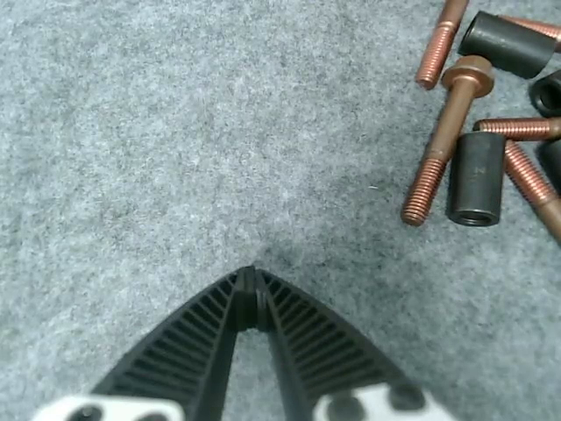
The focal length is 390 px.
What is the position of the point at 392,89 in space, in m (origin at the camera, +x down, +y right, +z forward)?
(-0.054, 0.051, 0.178)

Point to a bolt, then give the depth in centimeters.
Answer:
[451,132], 16.0 centimeters

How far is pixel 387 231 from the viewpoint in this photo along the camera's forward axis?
16.0cm

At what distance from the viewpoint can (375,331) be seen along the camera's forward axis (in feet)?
0.489

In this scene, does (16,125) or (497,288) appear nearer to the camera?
(497,288)

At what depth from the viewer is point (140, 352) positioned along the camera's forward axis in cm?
9.0

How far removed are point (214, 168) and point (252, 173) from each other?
0.65 inches

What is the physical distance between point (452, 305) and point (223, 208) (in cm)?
9.7

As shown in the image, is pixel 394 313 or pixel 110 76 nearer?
pixel 394 313

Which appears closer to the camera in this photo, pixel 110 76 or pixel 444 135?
pixel 444 135

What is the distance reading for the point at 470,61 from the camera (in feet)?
0.537

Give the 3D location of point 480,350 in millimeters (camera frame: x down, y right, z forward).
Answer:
(51, 75, 147)

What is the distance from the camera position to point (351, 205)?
16.3 centimetres

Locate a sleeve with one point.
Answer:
[476,178]

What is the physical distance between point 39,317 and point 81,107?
0.090 metres

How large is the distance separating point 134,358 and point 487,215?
12.7 centimetres

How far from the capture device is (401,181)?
165 millimetres

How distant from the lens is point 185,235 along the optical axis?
0.160 metres

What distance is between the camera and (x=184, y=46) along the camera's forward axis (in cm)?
18.6
